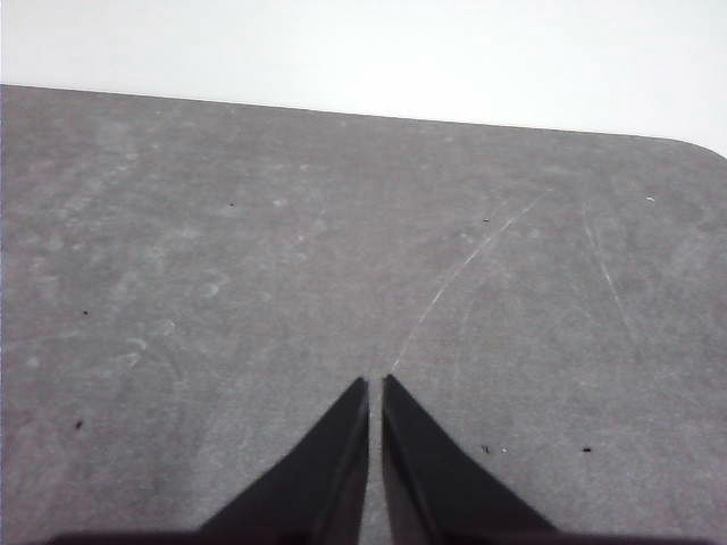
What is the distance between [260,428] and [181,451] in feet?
0.122

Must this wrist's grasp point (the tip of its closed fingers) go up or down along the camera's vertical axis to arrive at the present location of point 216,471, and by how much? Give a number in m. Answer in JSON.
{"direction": "down", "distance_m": 0.061}

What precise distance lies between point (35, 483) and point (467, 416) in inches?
7.98

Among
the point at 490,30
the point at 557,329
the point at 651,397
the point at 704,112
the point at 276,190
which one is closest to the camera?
the point at 651,397

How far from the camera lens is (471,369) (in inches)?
11.95

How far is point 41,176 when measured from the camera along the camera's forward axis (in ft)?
1.474

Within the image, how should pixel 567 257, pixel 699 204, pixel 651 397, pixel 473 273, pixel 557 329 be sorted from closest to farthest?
1. pixel 651 397
2. pixel 557 329
3. pixel 473 273
4. pixel 567 257
5. pixel 699 204

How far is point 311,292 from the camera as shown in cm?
35.0

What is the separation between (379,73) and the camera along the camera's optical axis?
2.114 feet

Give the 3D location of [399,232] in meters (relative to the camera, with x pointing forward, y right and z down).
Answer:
(0.431, 0.022, -0.033)

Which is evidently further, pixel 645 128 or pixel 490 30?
pixel 645 128

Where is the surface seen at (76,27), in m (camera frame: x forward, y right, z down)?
(0.609, -0.351, -0.289)

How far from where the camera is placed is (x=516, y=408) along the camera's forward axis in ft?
0.926

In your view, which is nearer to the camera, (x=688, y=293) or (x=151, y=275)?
(x=151, y=275)

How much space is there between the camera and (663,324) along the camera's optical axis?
36.0cm

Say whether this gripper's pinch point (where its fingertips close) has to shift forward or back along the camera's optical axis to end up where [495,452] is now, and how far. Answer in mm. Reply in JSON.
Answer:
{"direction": "forward", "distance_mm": 134}

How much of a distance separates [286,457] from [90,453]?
0.194m

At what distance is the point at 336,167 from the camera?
53.1 cm

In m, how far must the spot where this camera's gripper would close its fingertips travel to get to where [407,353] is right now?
0.188

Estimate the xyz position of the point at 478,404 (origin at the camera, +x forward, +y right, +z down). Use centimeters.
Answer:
(28.1, 5.8, 7.3)

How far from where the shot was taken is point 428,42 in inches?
24.61

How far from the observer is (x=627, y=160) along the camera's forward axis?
25.02 inches

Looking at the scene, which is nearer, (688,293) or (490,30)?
(688,293)

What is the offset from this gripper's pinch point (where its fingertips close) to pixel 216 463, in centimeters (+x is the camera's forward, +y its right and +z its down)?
(11.3, -7.3, 5.9)

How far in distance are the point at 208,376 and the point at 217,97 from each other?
0.486 meters

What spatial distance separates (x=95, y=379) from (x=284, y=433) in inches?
4.12

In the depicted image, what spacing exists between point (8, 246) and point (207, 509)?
0.851 ft
